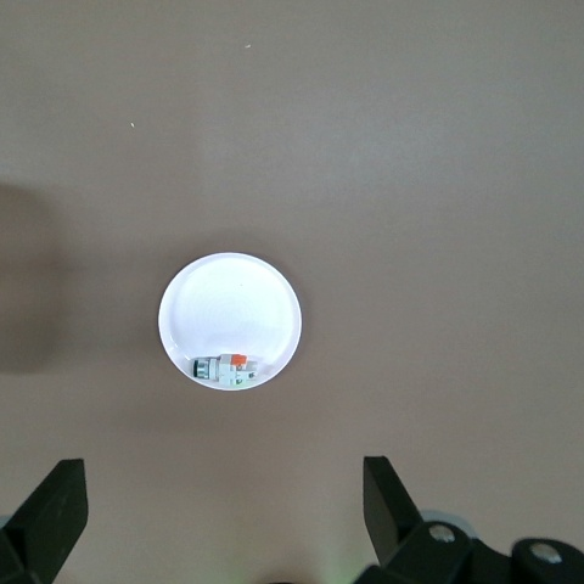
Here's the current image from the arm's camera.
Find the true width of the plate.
7.3 inches
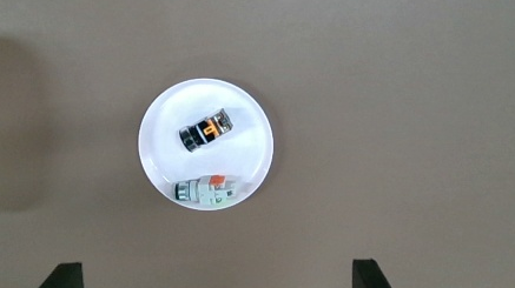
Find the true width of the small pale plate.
7.3 inches
